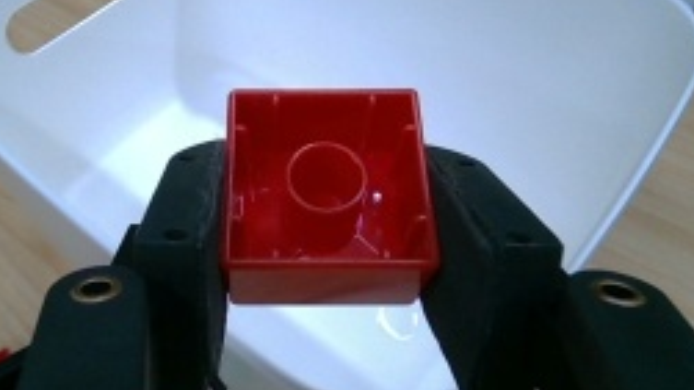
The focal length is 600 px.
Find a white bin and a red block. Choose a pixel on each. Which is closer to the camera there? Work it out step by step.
White bin: at (576, 23), depth ~ 22.1 cm
Red block: at (324, 192), depth ~ 10.5 cm
Compare the depths: 10.5 < 22.1
Closer: red block
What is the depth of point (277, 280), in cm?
9.2
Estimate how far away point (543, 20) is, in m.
0.23
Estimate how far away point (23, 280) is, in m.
0.32
